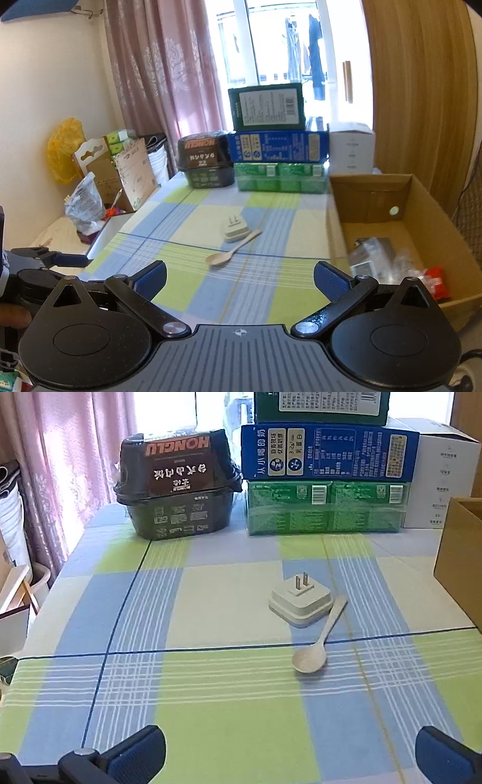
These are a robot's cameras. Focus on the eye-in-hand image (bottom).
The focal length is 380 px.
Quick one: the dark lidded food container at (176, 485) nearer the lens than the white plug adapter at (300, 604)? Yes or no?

no

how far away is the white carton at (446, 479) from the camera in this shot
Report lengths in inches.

about 22.9 in

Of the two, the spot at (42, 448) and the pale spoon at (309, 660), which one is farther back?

the spot at (42, 448)

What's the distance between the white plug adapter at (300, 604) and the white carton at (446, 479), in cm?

about 38.2 cm

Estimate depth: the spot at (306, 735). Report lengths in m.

about 0.322 m

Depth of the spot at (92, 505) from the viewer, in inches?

about 62.0 in

